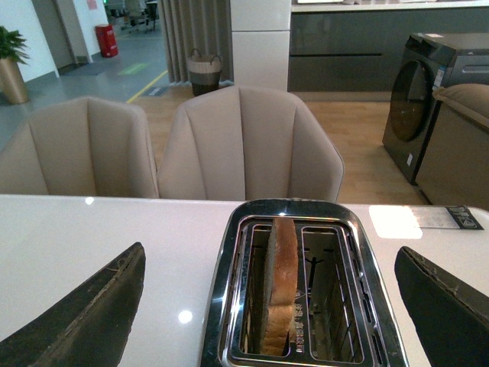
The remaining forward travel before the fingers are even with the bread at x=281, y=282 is eight centimetres.
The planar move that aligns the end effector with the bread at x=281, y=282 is two centimetres right and ten centimetres down.
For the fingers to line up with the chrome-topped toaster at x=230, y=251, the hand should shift two centimetres left.
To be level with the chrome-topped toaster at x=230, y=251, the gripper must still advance sixteen centimetres.
